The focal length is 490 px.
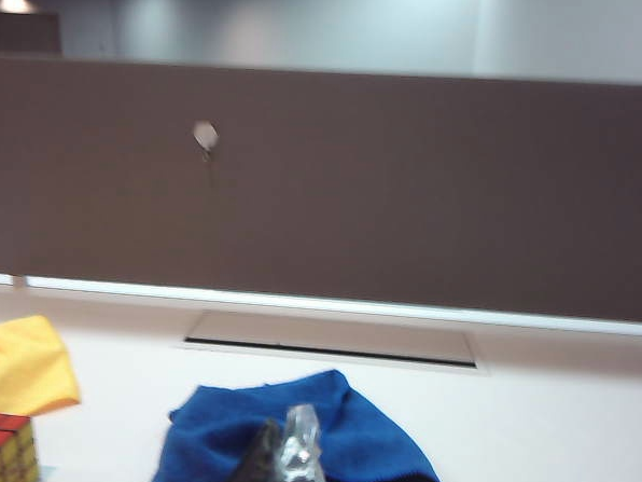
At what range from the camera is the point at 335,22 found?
1670mm

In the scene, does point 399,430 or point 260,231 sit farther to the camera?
point 260,231

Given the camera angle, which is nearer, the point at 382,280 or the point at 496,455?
the point at 496,455

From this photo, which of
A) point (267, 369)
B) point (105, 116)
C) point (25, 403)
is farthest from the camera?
point (105, 116)

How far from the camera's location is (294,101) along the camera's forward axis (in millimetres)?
656

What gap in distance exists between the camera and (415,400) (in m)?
0.53

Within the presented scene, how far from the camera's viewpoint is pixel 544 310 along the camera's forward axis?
2.321 feet

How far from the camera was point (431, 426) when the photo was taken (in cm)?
49.1

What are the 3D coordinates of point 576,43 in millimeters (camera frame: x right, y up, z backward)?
(605, 467, -1151)

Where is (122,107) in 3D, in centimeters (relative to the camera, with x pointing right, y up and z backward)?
(-27.3, 18.4, -68.1)

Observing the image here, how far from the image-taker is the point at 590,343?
0.68m

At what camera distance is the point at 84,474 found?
0.41 meters

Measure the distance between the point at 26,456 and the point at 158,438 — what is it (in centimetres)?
11.0

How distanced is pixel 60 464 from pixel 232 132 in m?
0.43

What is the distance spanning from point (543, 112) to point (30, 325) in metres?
0.70

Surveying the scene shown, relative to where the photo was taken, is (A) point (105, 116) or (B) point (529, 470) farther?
(A) point (105, 116)

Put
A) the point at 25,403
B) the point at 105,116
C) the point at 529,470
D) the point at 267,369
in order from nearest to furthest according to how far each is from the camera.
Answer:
the point at 529,470 < the point at 25,403 < the point at 267,369 < the point at 105,116

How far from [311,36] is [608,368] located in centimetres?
143.8

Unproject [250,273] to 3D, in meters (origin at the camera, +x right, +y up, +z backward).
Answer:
(-0.106, -0.048, -0.736)

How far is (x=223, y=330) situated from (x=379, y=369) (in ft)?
0.73

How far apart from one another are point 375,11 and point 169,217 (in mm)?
1248

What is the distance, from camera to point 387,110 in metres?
0.65

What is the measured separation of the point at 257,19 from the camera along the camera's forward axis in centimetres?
170.0
